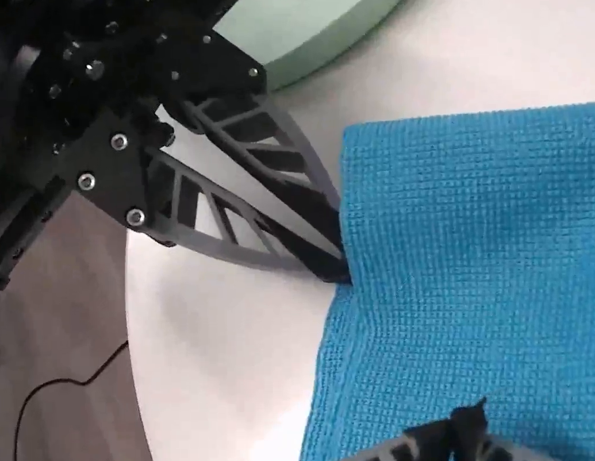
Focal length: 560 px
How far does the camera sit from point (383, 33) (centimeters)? Somewhere near 27.7 centimeters.
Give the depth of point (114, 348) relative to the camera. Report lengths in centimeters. That's 166.2 centimeters.
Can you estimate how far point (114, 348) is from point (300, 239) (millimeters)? 1595 millimeters
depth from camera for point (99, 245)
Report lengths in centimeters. Somewhere near 204.5 centimeters.
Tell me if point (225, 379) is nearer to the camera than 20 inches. Yep
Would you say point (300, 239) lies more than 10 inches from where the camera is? Nope
